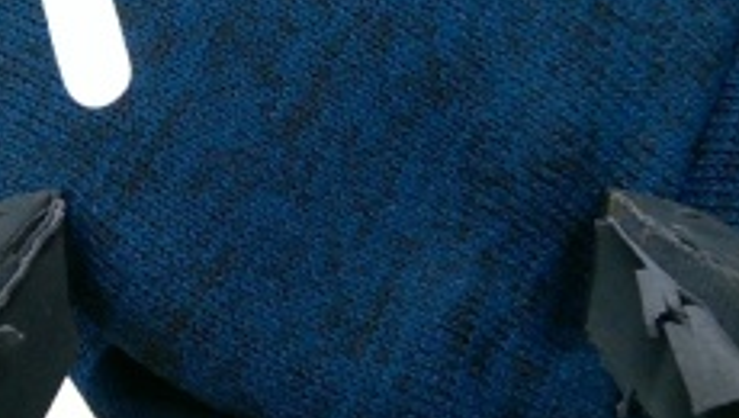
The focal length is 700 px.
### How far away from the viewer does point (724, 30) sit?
It's roughly 4.4 inches from the lens.

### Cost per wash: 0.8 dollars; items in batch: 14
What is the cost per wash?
0.8 dollars

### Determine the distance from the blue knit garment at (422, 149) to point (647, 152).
It's about 1.2 inches.

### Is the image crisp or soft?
Somewhat soft and low-resolution

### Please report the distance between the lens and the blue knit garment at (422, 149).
Maybe 4.0 inches.

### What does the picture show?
A close-up of dark-flecked blue knit fabric between two worn, dark grey gripper fingers, with small white areas at the left.

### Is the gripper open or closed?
Open

